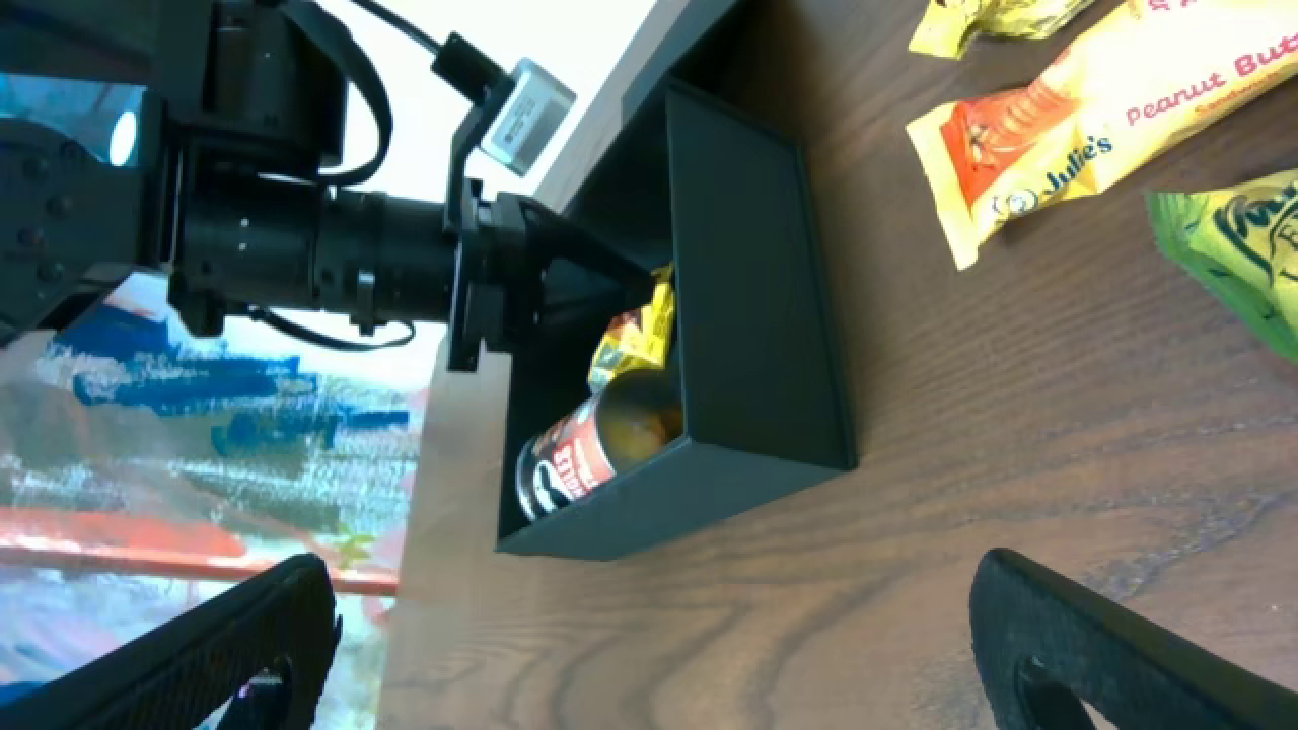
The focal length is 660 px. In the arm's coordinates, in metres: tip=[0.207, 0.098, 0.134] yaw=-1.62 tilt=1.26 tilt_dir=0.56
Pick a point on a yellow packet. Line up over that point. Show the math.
Yellow packet: at (1029, 149)
Where the gripper would land: (1167, 642)
Offset right in the image ≈ 0.015 m, ignoring height (the point only appears left of the landing spot because of the viewpoint)
Offset up in the image ≈ 0.138 m
Image right, in the arm's axes = (cos(yaw), sin(yaw)) = (cos(-1.62), sin(-1.62)) = (-0.049, -0.999)
Image up, in the arm's axes = (-sin(yaw), cos(yaw)) = (0.999, -0.049)
Move = offset right * image right + offset up * image up = 0.015 * (-0.049, -0.999) + 0.138 * (0.999, -0.049) = (0.137, -0.022) m
New position = tip + move = (0.207, 0.098) + (0.137, -0.022) = (0.344, 0.076) m
Distance to move = sqrt(0.137^2 + (-0.022)^2) = 0.139 m
Lined up before moving (within 0.02 m)? 0.139 >= 0.02, so no
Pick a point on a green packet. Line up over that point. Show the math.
Green packet: at (1223, 230)
Where the gripper would land: (1167, 642)
Offset right in the image ≈ 0.050 m
Offset up in the image ≈ 0.080 m
Image right, in the arm's axes = (cos(yaw), sin(yaw)) = (cos(-1.62), sin(-1.62)) = (-0.049, -0.999)
Image up, in the arm's axes = (-sin(yaw), cos(yaw)) = (0.999, -0.049)
Move = offset right * image right + offset up * image up = 0.050 * (-0.049, -0.999) + 0.080 * (0.999, -0.049) = (0.077, -0.054) m
New position = tip + move = (0.207, 0.098) + (0.077, -0.054) = (0.284, 0.044) m
Distance to move = sqrt(0.077^2 + (-0.054)^2) = 0.094 m
Lined up before moving (within 0.02 m)? 0.094 >= 0.02, so no
